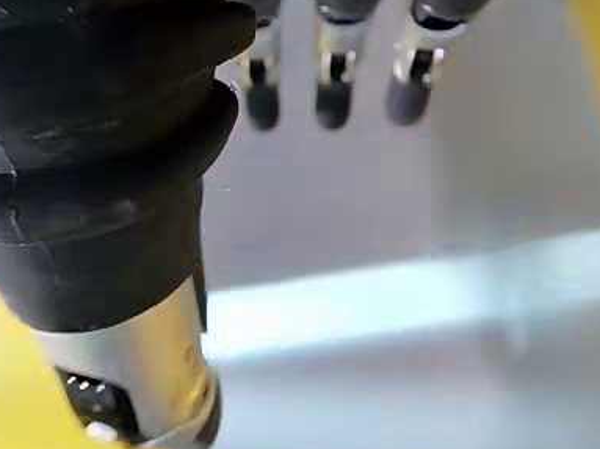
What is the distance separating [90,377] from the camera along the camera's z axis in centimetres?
10.5

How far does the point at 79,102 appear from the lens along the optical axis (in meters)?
0.06

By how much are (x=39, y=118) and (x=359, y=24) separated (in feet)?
0.37

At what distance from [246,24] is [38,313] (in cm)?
6.9

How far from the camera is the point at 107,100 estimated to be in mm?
59

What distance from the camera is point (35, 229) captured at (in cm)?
7.0

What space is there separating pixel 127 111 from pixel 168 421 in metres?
0.08

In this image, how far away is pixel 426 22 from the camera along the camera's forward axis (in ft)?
0.48

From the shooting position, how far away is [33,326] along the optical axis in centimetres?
9.6

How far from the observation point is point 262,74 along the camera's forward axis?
0.18 meters

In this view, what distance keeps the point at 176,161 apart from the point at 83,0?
0.100ft

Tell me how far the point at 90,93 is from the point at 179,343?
0.238 feet

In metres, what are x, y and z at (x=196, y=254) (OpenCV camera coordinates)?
(-0.023, 0.007, 0.106)

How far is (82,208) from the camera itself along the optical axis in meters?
0.07

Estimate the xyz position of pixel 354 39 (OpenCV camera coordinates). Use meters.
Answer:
(0.019, -0.063, 0.159)

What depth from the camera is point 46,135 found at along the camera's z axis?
0.06 m

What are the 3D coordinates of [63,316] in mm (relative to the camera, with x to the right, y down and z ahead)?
(-47, 19, 94)
